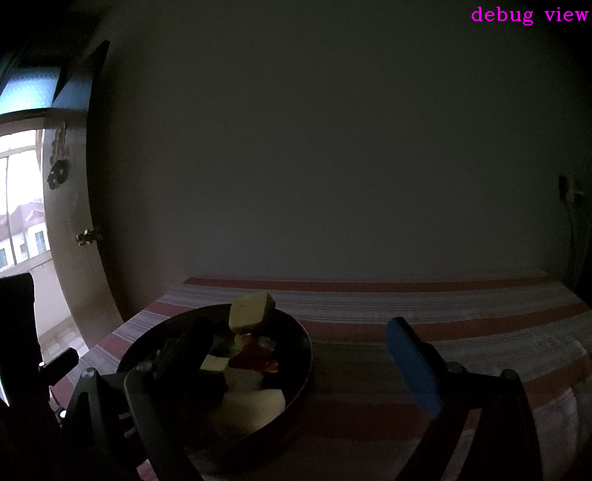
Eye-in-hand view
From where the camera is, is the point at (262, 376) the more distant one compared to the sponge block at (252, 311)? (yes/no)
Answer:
no
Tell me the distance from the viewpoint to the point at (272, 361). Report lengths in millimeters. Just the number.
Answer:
242
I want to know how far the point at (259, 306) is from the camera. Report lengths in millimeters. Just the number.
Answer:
306
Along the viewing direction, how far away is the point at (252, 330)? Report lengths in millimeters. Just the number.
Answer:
284
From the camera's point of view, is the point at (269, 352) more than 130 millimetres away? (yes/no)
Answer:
yes
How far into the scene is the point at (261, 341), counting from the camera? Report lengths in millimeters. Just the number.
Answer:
258
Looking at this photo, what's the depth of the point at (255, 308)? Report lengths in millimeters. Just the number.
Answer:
304
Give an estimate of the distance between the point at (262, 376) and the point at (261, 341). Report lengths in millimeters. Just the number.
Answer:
44
